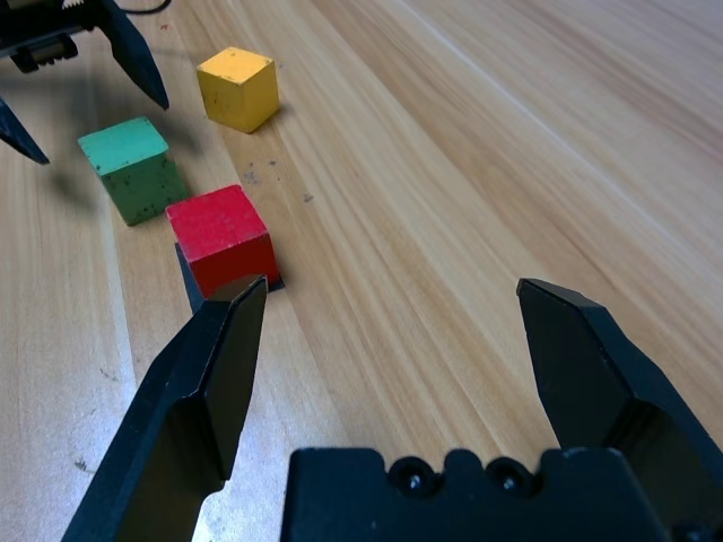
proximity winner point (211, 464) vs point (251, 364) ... Point (211, 464)
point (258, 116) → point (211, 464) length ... 27.8 cm
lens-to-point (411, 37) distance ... 40.6 cm
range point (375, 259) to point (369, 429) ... 9.6 cm
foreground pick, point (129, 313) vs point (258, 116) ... Point (129, 313)
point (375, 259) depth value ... 25.2 cm
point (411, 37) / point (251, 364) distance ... 38.5 cm
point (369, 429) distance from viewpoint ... 19.3 cm
